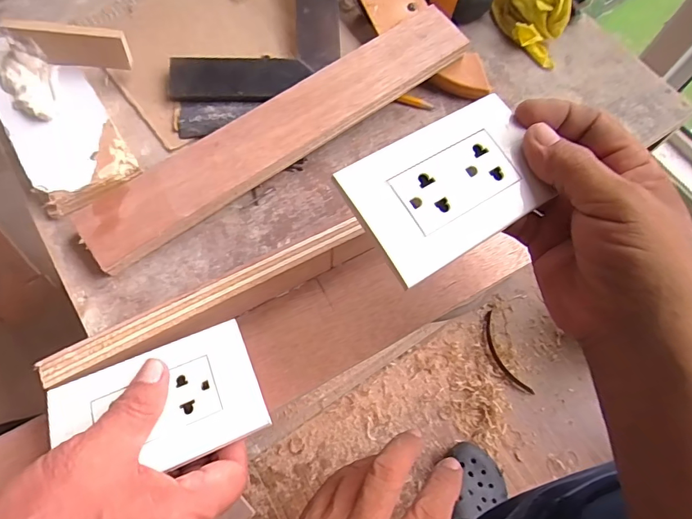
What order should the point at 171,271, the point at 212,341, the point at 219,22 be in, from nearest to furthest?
the point at 212,341 < the point at 171,271 < the point at 219,22

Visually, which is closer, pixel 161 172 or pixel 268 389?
pixel 268 389

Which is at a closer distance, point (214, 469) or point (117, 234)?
point (214, 469)

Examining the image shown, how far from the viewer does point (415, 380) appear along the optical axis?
0.81m

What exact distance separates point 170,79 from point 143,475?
1.154ft

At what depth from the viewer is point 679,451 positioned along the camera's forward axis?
22.7 centimetres

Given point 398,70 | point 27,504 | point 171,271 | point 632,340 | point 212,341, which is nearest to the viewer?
point 27,504

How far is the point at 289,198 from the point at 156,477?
0.802 feet

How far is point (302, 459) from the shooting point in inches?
29.42

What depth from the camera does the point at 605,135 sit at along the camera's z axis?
245 millimetres

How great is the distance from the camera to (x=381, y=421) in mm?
775

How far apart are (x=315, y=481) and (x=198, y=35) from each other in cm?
67.7

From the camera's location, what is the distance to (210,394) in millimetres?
260

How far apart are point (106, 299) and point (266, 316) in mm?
131

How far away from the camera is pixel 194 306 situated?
11.39 inches

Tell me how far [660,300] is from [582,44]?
1.300 feet

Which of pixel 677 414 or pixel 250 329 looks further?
pixel 250 329

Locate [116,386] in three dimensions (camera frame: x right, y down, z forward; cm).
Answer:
(-13.9, 7.7, 26.4)

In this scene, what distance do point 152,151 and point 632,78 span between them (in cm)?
49.8

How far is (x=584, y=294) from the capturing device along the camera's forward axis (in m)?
0.23

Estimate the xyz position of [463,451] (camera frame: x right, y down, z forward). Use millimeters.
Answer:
(194, 315, 718)

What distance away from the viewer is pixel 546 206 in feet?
0.94

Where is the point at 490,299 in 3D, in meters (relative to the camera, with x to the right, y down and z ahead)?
(0.288, 0.079, 0.872)
